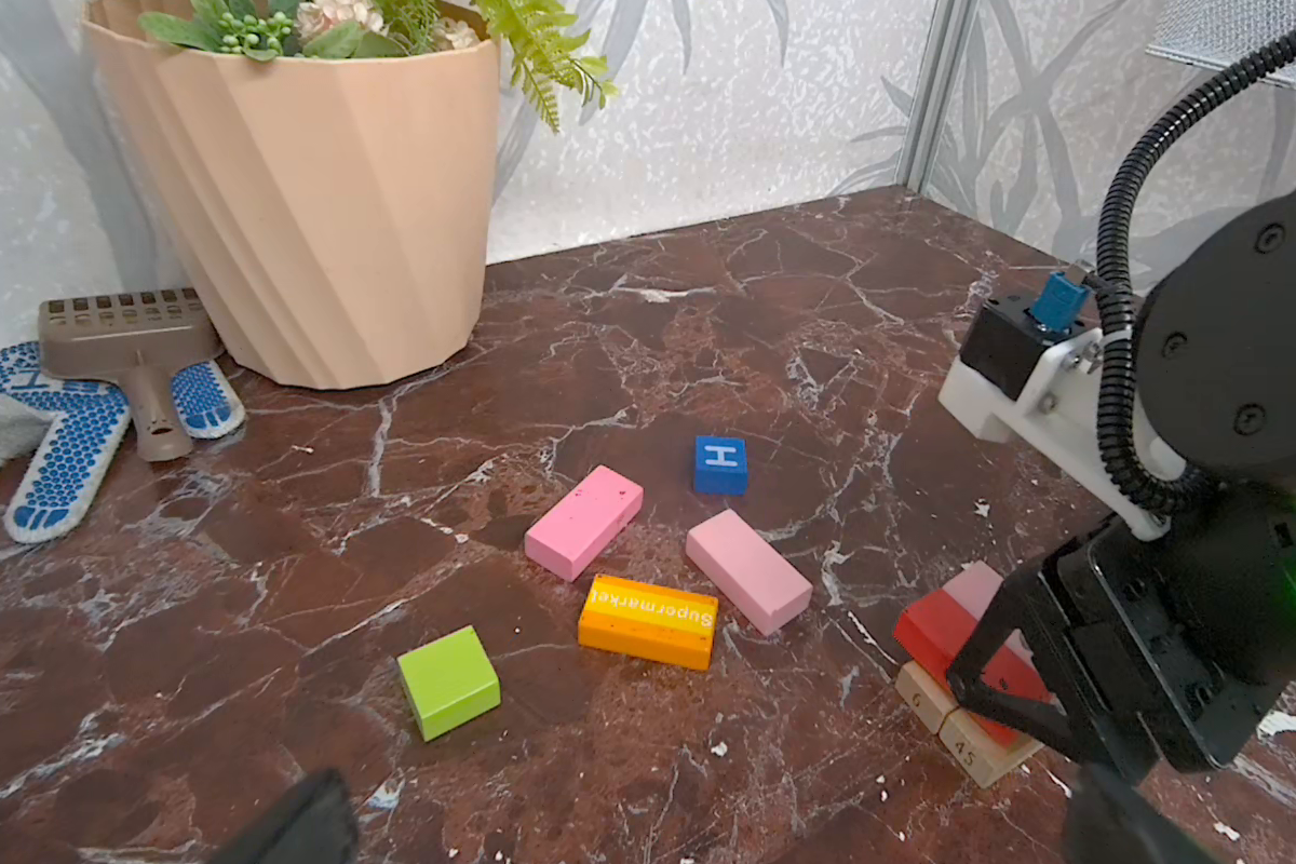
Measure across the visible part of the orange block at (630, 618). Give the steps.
Physical size ≈ 5.9 cm
Endpoints: (581, 609), (714, 635)
Size in the image = √((714 - 581)² + (635 - 609)²) = 136 px
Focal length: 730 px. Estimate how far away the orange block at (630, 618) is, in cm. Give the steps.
Distance from the camera = focal length · physical size / size in the image = 730 · 5.9 / 136 = 31.7 cm
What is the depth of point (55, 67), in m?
0.416
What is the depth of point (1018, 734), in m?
0.289
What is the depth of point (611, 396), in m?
0.471
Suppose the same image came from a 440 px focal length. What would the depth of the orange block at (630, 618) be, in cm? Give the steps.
Distance from the camera = focal length · physical size / size in the image = 440 · 5.9 / 136 = 19.1 cm
